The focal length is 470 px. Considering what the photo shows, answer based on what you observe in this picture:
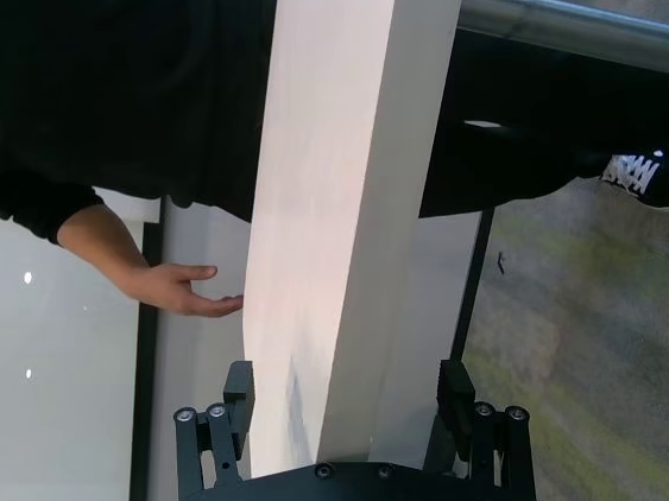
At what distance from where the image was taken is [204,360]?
145.1 cm

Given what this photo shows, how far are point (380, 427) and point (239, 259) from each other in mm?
843

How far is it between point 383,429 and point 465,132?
131.9cm

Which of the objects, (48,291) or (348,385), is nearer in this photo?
(348,385)

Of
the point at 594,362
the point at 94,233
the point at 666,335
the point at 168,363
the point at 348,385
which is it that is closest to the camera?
the point at 348,385

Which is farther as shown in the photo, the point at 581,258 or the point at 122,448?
the point at 122,448

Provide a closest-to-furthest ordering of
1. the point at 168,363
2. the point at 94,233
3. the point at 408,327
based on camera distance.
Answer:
the point at 94,233 → the point at 168,363 → the point at 408,327

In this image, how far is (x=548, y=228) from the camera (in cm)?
127.0

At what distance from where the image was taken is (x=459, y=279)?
1633mm

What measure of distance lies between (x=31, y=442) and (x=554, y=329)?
5.150 feet

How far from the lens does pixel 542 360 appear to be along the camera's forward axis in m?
1.246

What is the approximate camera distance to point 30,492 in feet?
4.726

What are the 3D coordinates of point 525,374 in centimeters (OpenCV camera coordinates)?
(53.3, 34.6, 130.9)

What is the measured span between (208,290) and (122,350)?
1.053 feet

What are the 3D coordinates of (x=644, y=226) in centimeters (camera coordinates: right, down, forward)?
(63.4, -5.0, 97.0)

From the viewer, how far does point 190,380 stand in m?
1.458

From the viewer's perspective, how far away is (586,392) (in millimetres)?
1078

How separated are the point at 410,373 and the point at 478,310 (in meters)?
0.338

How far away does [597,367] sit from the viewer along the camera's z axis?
1.058 metres

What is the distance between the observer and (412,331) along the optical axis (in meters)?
1.651

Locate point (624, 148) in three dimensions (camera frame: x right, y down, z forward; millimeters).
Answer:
(445, -156, 730)

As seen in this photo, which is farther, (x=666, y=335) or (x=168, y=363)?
(x=168, y=363)

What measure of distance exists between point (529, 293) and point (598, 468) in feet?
1.533
